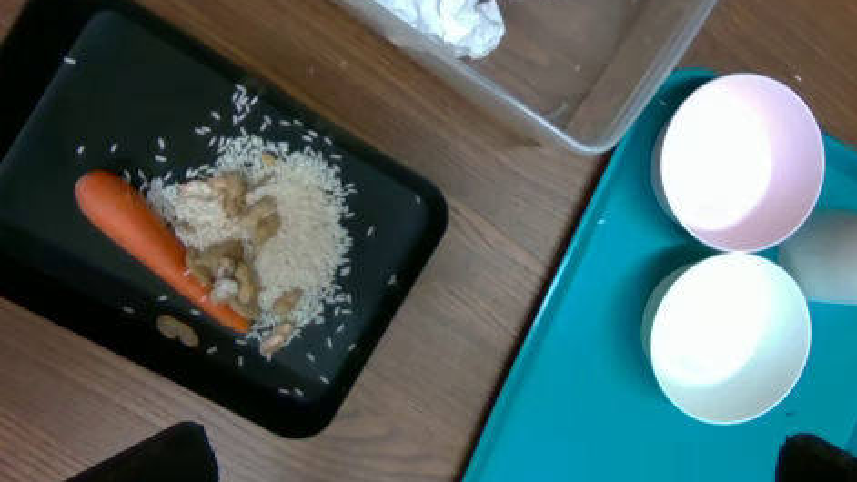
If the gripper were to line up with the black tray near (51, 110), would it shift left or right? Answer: left
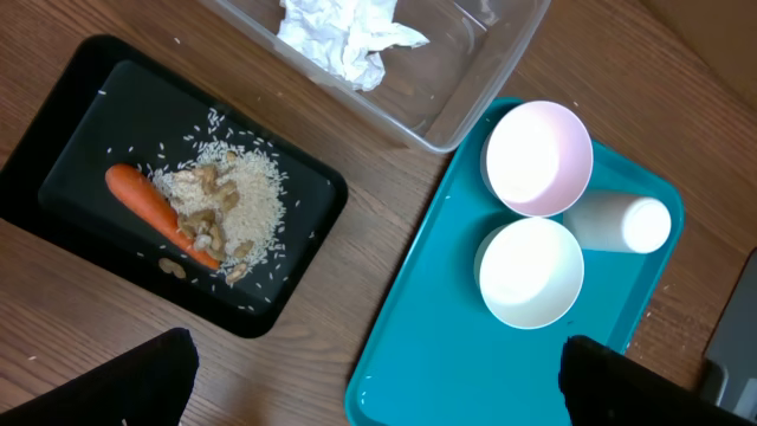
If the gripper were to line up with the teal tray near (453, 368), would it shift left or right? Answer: right
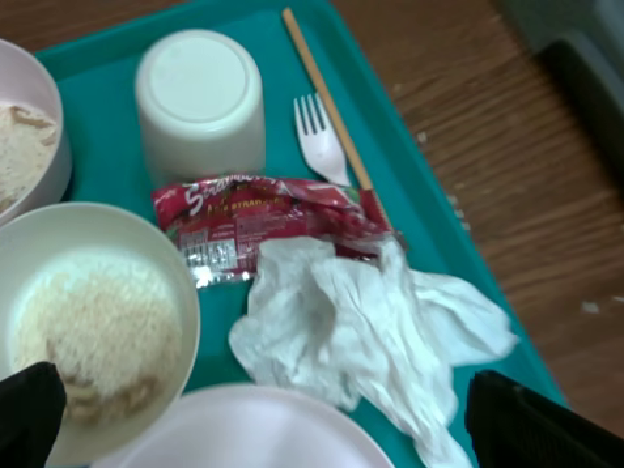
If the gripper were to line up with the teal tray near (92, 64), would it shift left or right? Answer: left
